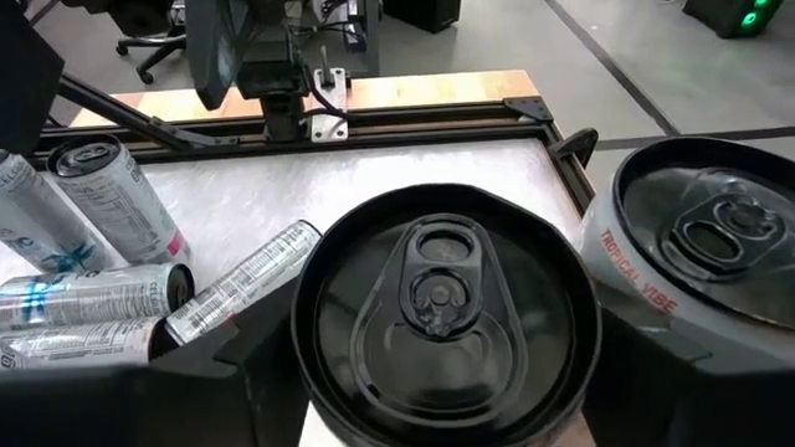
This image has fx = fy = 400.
1. Slicing the image top to bottom at a point between the neighbour can at (126, 342) and the black-topped can at (445, 308), would the black-topped can at (445, 308) be in the left or right half?
(A) left
(B) right
B
2. If the photo is cropped starting at the lower edge, would the neighbour can at (126, 342) be removed before the silver beverage can at (45, 234)?
(A) yes
(B) no
A
3. To correct an aim that landed on the neighbour can at (126, 342) when the black-topped can at (445, 308) was the target, which way in the image should it move, right or left?
(A) left
(B) right
B
4. Which of the black-topped can at (445, 308) or the neighbour can at (126, 342) would a ball rolled straight from the camera at constant speed hit first, if aimed at each in turn?
(A) the neighbour can
(B) the black-topped can
B
5. To tap the silver beverage can at (45, 234) on the edge farthest from the gripper, which edge should the gripper aim for, right or left as seen by the camera?
(A) left
(B) right
A
